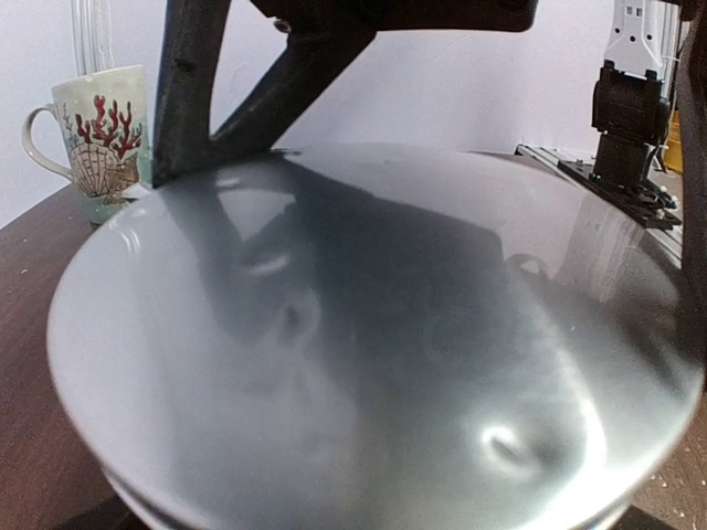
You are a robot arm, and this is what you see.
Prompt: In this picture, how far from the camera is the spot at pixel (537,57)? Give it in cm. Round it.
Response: Depth: 49 centimeters.

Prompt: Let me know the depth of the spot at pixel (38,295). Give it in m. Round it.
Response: Somewhere near 0.19 meters.

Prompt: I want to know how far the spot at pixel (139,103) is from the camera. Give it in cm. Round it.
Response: The spot at pixel (139,103) sits about 27 centimeters away.

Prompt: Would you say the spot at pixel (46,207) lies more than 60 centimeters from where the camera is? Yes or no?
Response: No.

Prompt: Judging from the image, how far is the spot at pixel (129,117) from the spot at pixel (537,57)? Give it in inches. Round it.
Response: 23 inches or so.

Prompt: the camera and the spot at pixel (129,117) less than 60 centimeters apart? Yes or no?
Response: Yes.

